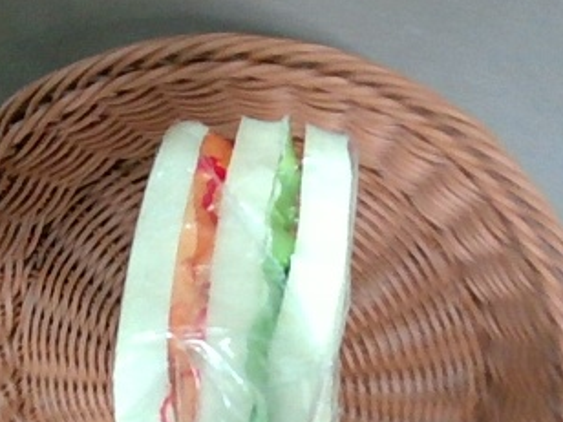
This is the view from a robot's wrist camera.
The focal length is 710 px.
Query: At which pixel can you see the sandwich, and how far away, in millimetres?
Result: [233, 390], 129 mm
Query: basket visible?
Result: yes
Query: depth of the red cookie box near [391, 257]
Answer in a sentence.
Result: This photo doesn't show any red cookie box.
